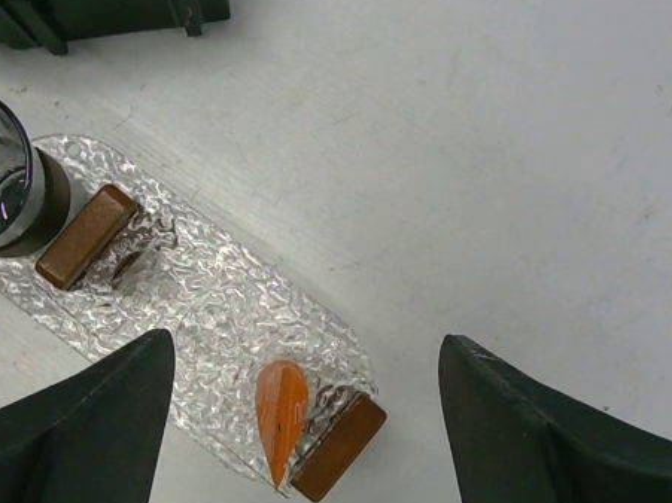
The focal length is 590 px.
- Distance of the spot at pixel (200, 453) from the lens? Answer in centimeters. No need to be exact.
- roughly 37cm
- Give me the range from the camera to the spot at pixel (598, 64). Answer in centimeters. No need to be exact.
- roughly 42cm
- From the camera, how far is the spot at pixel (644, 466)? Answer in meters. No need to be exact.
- roughly 0.07m
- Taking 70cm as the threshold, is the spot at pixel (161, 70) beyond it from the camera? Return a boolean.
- false
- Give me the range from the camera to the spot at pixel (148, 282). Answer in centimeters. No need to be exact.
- roughly 37cm
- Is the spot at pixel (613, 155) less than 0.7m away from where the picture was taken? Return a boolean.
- true
